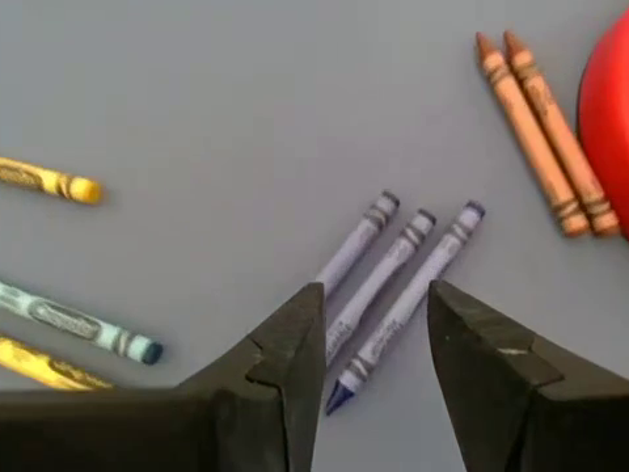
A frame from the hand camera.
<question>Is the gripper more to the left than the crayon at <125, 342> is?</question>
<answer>nope</answer>
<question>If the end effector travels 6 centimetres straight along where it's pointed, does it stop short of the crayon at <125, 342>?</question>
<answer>nope</answer>
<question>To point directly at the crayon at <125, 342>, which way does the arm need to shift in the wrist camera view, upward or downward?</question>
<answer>Down, in its own frame.</answer>
